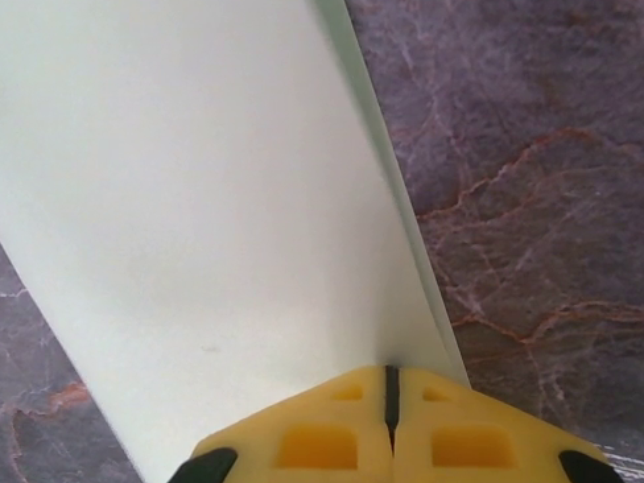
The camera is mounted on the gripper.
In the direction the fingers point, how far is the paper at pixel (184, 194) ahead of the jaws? About 1.6 cm, forward only.
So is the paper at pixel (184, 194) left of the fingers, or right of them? Hmm, left.
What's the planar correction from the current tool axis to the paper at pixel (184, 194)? It's 3.9 cm to the left and 3.2 cm up in the gripper's frame.
